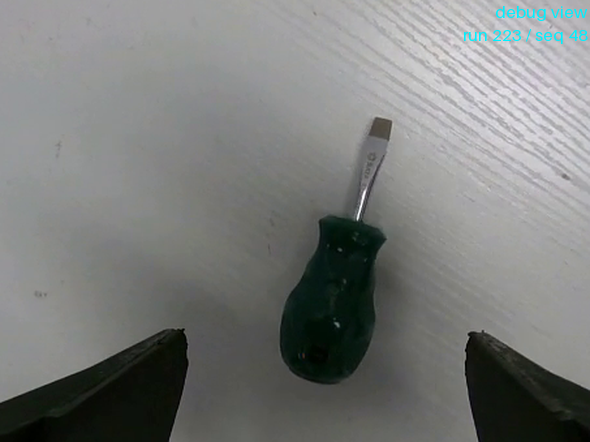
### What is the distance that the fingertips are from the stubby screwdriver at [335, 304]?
2.9 cm

